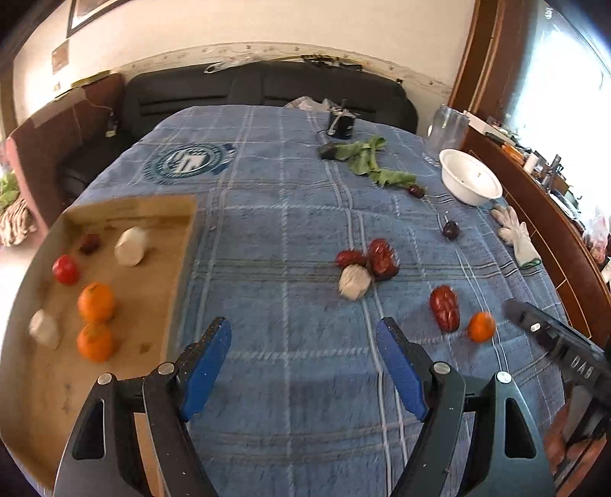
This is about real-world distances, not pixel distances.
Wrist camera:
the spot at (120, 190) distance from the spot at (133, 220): 4.4 inches
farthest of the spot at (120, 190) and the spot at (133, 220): the spot at (120, 190)
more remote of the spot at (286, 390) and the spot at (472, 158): the spot at (472, 158)
